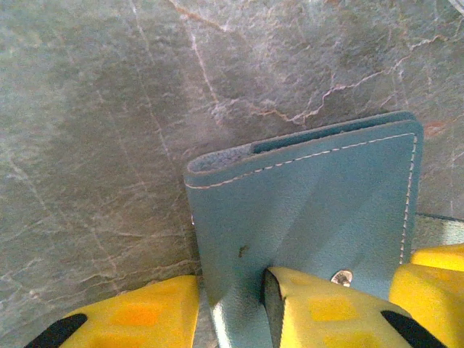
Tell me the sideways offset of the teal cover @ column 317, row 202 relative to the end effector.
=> right 2.6 cm
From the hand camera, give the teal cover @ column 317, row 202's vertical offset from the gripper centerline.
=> up 2.7 cm
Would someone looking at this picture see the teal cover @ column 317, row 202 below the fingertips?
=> no
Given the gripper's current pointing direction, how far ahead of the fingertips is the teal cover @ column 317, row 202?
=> approx. 0.6 cm
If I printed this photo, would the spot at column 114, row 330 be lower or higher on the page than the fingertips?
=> lower
